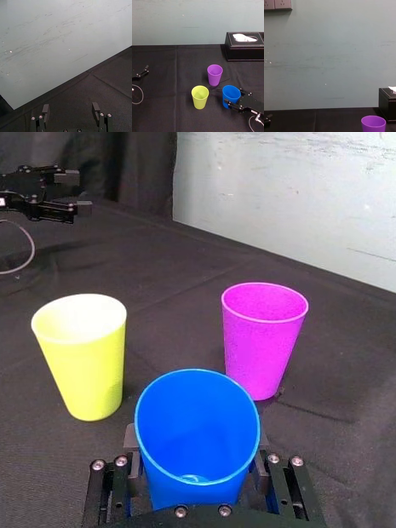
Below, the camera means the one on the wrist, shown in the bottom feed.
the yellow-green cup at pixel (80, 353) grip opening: 5.4 centimetres
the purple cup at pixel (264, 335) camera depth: 23.0 centimetres
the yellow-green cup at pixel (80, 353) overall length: 9.4 centimetres
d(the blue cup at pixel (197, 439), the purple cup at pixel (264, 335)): 8.6 centimetres
